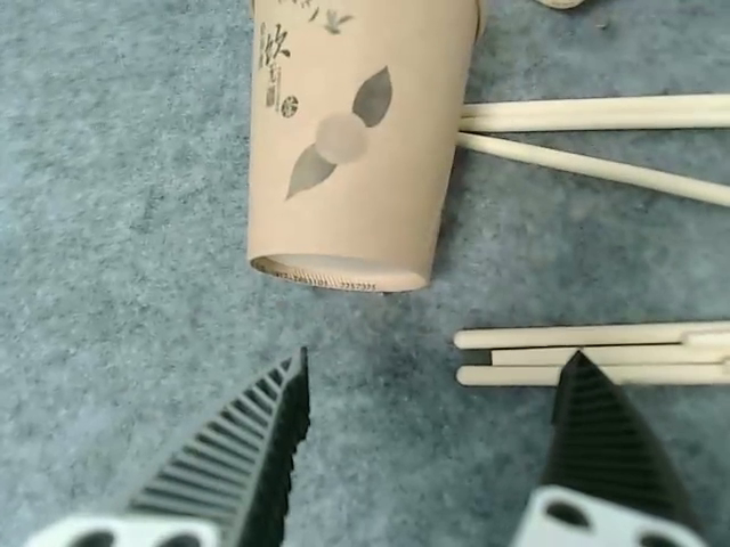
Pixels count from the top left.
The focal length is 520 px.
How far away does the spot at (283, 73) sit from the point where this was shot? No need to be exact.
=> 12 cm
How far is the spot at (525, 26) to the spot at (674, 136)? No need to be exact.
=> 6 cm
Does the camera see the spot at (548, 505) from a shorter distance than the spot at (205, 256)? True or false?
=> True
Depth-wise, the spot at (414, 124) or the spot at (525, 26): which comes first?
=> The spot at (414, 124)
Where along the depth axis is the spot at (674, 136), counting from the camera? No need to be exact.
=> 15 cm
